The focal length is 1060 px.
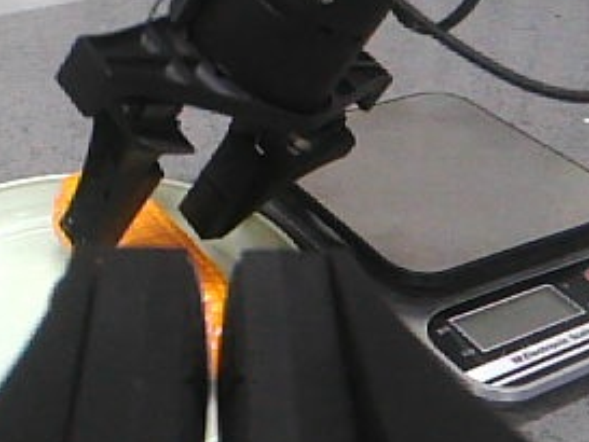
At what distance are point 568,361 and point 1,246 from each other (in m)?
0.25

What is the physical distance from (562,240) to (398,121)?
4.61 inches

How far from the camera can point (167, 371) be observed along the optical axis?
0.307 feet

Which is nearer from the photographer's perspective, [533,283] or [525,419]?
[525,419]

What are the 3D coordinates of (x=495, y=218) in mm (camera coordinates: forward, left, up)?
(483, -89, 2)

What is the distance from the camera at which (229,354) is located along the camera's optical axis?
102 millimetres

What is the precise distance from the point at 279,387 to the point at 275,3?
0.899 ft

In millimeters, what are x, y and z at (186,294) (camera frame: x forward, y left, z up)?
(107, 11, -7)

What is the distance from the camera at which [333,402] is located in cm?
9.4

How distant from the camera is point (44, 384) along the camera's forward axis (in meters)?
0.09

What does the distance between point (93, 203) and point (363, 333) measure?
0.31 meters

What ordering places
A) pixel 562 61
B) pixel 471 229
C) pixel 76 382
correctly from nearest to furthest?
pixel 76 382, pixel 471 229, pixel 562 61

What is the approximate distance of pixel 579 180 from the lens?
0.52 m

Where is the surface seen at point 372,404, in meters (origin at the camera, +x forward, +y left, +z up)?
(0.087, -0.006, -0.014)

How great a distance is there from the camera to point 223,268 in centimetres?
47.2

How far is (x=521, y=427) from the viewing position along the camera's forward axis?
42.0 centimetres

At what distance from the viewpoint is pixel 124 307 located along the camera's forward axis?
0.339 feet

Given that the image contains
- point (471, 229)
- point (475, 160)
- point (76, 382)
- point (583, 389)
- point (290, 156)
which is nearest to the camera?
point (76, 382)

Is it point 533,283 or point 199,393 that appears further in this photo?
point 533,283

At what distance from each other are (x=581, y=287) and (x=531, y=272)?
0.068 feet

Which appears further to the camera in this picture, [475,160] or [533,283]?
[475,160]

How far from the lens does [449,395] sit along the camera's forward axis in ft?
0.29
